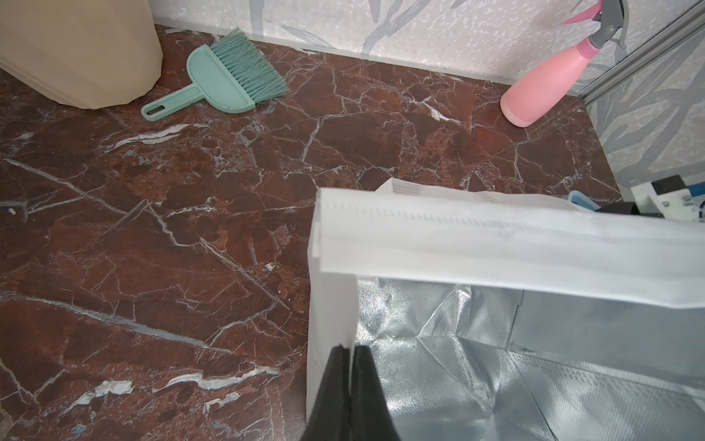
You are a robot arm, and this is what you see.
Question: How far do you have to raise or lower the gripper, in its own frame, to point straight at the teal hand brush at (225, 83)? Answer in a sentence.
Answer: In the wrist camera image, the vertical offset of the teal hand brush at (225, 83) from the gripper's pointing line is 90 mm up.

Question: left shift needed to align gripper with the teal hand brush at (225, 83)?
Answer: Yes.

